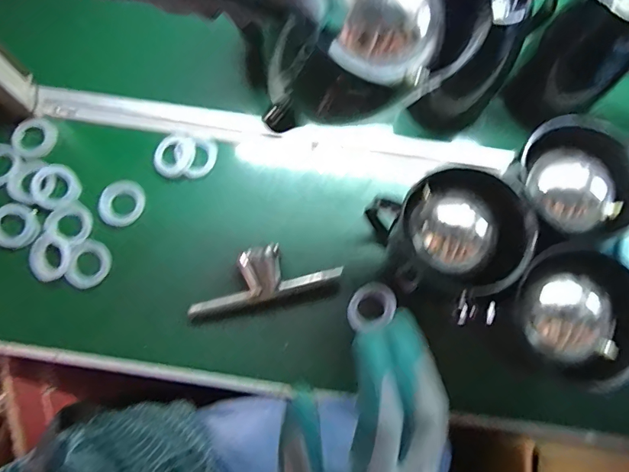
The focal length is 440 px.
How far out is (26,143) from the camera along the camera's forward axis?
623mm

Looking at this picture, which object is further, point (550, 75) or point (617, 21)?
point (550, 75)

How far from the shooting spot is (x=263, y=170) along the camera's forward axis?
0.641m

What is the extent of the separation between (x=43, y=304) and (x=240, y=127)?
1.210 ft

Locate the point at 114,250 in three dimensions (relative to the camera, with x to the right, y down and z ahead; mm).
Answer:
(-283, 20, 616)

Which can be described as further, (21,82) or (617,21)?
(21,82)

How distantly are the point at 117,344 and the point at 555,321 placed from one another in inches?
21.40

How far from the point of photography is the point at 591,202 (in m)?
0.472

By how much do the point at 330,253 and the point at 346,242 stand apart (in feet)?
0.090

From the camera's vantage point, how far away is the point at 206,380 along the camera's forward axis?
55.2 cm

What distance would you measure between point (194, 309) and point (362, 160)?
12.39 inches

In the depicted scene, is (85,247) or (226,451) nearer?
(226,451)

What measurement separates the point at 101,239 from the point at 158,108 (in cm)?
20.7

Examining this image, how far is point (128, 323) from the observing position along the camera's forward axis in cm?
61.3

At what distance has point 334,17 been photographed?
266 mm

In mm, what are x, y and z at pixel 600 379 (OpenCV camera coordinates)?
(270, 135, 419)

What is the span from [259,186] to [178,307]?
8.18 inches

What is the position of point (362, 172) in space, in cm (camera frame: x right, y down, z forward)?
(7.0, -9.2, 64.3)

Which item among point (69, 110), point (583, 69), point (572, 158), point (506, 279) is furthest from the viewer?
point (69, 110)

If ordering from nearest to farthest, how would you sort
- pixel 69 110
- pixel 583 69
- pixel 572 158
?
pixel 572 158
pixel 583 69
pixel 69 110

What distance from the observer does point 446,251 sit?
0.459 meters

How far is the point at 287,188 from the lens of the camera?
0.643 meters

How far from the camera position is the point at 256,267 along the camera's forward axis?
55.5cm
